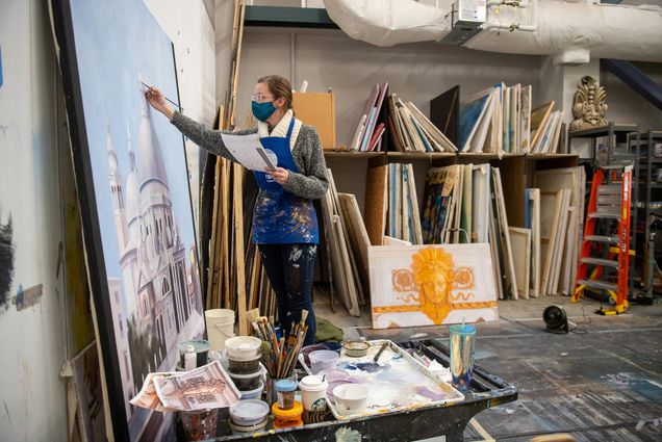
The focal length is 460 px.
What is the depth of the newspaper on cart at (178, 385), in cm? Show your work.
Endpoints: (129, 402), (238, 389)
Actual size ≈ 26.0 cm
Apparent size = sqrt((238 - 129)^2 + (402 - 389)^2) = 110 px
Distance from the camera = focal length * actual size / apparent size = 460 * 26.0 / 110 = 108.7 cm
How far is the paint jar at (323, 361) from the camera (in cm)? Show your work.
Endpoints: (308, 356), (339, 356)
Actual size ≈ 9.7 cm
Apparent size = 339 - 308 = 31 px
Distance from the camera = focal length * actual size / apparent size = 460 * 9.7 / 31 = 143.9 cm
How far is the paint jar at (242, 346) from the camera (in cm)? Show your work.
Endpoints: (224, 346), (260, 346)
Actual size ≈ 10.1 cm
Apparent size = 260 - 224 = 36 px
Distance from the camera = focal length * actual size / apparent size = 460 * 10.1 / 36 = 129.1 cm
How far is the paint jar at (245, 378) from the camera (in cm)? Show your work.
Endpoints: (228, 375), (262, 371)
Actual size ≈ 9.3 cm
Apparent size = sqrt((262 - 228)^2 + (375 - 371)^2) = 34 px
Distance from the camera = focal length * actual size / apparent size = 460 * 9.3 / 34 = 125.8 cm
